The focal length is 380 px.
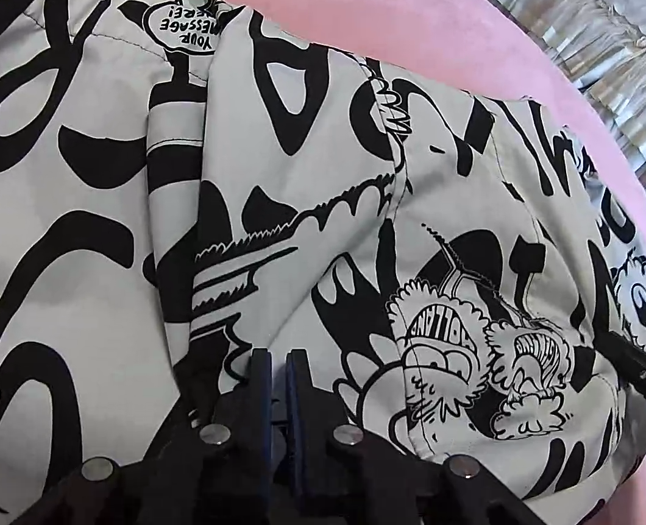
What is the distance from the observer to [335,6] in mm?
325

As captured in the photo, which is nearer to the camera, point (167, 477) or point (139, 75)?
point (167, 477)

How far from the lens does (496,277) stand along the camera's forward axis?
156 millimetres

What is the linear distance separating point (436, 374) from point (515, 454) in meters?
0.047

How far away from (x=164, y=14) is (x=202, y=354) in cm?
17.5

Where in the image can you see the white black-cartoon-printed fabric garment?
(38, 195)

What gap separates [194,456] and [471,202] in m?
0.141

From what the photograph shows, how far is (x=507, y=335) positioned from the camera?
0.142 metres

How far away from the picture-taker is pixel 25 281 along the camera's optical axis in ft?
0.289

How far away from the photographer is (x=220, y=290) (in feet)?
0.340

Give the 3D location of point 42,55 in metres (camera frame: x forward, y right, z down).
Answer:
(0.121, -0.130, -0.103)

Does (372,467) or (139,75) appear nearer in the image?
(372,467)

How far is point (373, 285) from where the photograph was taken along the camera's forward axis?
13.1 cm

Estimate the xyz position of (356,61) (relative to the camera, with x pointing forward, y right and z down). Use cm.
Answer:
(16.1, 1.9, -9.6)

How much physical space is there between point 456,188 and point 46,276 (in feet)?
0.516

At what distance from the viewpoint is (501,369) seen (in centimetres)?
13.6

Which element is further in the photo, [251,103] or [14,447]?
[251,103]

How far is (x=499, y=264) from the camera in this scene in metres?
0.156
